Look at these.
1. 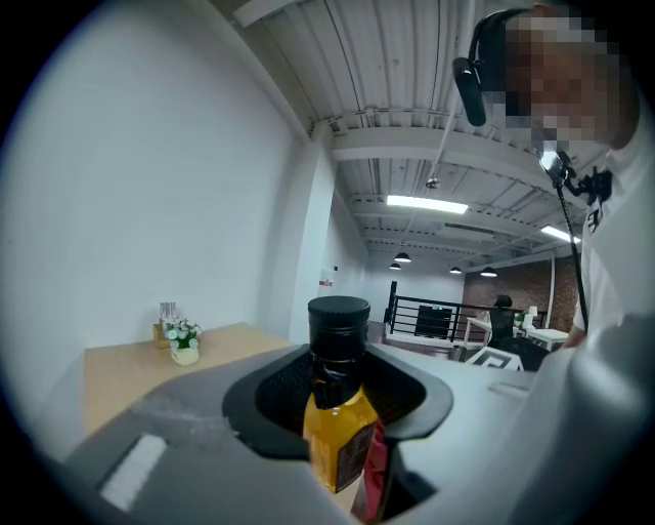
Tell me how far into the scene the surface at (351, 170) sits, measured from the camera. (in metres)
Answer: ~2.38m.
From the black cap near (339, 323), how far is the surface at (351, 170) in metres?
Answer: ~2.84m.
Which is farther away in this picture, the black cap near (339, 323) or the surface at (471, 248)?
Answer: The surface at (471, 248).
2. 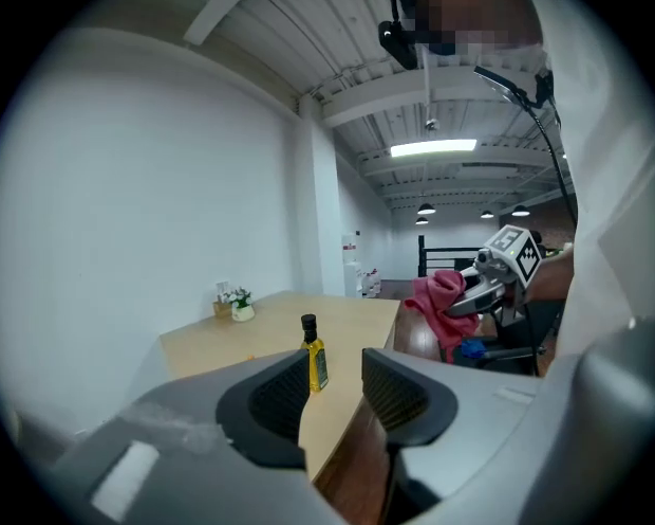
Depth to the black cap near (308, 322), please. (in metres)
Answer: ~0.34m.
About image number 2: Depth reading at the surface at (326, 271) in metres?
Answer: ~1.62m.
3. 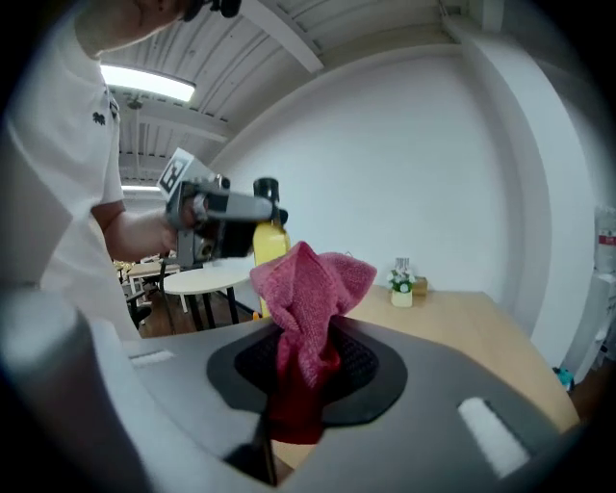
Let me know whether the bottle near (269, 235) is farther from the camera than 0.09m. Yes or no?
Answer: Yes.
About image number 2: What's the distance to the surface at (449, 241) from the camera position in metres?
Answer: ~4.37m.
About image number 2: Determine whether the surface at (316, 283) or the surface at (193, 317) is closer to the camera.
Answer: The surface at (193, 317).
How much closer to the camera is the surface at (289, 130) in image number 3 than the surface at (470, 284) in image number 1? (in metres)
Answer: 3.07m.
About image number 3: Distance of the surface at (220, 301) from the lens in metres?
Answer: ~2.31m.
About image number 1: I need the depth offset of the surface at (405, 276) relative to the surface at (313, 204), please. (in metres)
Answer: ~3.49m.
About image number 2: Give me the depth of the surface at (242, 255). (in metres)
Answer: ~1.07m.
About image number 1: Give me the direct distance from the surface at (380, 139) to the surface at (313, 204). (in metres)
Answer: ~1.11m.
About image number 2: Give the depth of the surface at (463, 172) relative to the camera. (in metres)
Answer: ~2.69m.
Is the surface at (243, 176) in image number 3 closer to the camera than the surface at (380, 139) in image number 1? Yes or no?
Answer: No.
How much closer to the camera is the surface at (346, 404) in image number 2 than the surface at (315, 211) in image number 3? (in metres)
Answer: 0.88m.
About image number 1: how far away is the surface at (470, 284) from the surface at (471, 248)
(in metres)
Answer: ~1.45m.
